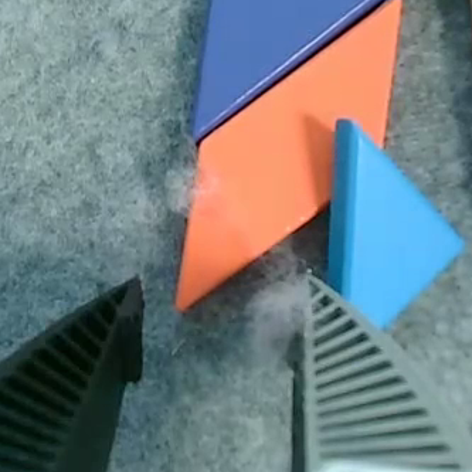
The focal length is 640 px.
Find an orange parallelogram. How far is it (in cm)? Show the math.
Location: (264, 165)
Edge pixels: (251, 105), (325, 203)
Apparent span = sqrt((325 - 251)^2 + (203 - 105)^2) = 123 px
True span ≈ 2.4 cm
Depth = focal length * true span / apparent span = 640 * 2.4 / 123 = 12.5 cm
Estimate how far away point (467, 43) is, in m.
0.130
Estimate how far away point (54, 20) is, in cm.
14.6
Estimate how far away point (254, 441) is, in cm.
13.0
